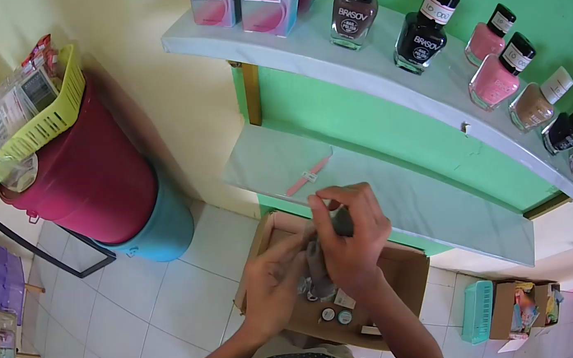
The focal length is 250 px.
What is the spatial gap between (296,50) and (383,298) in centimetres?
26.0

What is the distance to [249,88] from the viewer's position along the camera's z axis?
0.32 meters

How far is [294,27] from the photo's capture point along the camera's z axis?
0.14 meters

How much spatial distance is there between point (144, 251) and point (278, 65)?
74.9 cm

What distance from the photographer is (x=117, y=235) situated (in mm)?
555

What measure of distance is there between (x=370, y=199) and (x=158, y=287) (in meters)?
0.96

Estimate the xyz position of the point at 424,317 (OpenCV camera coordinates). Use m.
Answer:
(0.579, 0.571, 0.826)

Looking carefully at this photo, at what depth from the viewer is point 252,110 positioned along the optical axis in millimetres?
359

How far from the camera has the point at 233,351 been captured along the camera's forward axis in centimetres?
22.2

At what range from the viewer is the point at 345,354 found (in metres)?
0.54

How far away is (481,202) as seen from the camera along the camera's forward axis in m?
0.35

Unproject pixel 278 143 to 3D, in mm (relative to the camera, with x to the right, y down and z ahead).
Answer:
(-11, -53, 376)

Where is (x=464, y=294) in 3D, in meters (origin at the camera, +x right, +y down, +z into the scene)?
(0.811, 0.516, 0.848)

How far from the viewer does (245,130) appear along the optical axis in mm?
388

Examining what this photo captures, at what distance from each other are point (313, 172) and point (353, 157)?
6.8cm

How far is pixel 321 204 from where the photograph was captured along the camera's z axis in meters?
0.23
